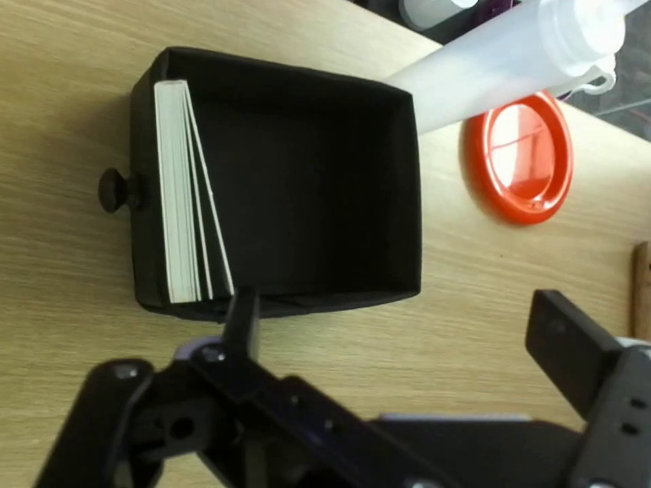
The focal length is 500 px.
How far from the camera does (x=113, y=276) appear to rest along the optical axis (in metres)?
0.28

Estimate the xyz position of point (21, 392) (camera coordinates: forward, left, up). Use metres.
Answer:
(0.252, 0.158, -0.077)

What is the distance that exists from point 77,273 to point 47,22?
0.455 feet

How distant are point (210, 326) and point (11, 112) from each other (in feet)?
0.53

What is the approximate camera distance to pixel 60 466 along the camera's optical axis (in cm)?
8.0

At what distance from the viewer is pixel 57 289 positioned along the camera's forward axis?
0.26 meters

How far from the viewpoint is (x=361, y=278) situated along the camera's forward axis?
348mm

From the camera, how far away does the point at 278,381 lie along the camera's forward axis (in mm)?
97

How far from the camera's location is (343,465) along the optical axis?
0.245ft

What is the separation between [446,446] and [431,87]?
0.29 m

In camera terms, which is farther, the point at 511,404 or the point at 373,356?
the point at 511,404

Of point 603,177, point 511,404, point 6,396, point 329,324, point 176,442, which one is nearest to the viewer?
point 176,442

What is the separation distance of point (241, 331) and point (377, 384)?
0.894 feet

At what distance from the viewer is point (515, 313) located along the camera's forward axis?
46.5 cm

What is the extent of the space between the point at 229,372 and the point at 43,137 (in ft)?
0.72

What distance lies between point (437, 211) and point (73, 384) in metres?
0.30

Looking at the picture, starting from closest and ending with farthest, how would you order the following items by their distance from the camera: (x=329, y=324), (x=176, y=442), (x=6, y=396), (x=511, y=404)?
(x=176, y=442), (x=6, y=396), (x=329, y=324), (x=511, y=404)

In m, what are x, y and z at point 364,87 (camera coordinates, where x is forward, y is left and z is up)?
(0.303, -0.023, 0.095)

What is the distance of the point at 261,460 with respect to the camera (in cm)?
9.6

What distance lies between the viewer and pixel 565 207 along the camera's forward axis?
1.674 feet

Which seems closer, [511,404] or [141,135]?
[141,135]

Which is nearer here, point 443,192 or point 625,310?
point 443,192

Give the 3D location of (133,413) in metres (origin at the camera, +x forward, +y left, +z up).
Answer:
(0.093, 0.036, -0.032)
